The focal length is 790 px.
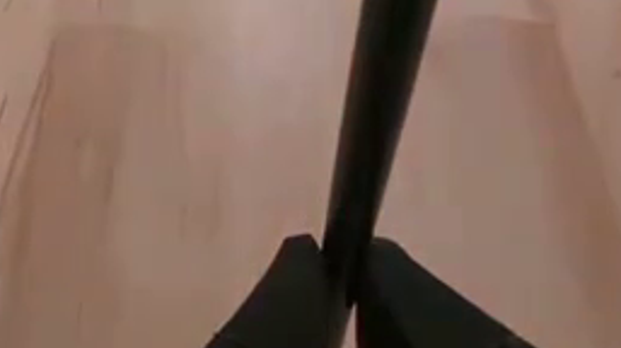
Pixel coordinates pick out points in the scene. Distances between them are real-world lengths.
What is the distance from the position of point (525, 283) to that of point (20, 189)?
114mm

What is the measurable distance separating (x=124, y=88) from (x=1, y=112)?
0.030m

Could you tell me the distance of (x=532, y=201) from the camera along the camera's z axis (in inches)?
7.55

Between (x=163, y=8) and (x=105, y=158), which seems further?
(x=163, y=8)

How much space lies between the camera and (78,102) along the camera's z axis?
0.186m

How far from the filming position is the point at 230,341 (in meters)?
0.075

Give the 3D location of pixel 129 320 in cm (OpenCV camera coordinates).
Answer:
(-3.6, 2.9, 15.6)

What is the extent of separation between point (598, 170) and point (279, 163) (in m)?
0.082

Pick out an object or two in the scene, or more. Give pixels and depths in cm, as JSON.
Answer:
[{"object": "thin makeup brush", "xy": [373, 66], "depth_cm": 8.2}]

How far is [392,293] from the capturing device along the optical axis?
87 mm

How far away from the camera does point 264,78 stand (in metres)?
0.201

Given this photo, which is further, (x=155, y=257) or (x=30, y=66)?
(x=30, y=66)

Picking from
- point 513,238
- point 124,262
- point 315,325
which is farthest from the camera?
point 513,238

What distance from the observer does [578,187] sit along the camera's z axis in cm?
19.8

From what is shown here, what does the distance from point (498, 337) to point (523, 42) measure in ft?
0.540

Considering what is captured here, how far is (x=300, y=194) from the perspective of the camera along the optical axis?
7.14 inches

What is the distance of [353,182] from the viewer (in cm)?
9.3

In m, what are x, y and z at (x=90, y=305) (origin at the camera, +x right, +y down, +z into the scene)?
(-0.044, 0.026, 0.156)
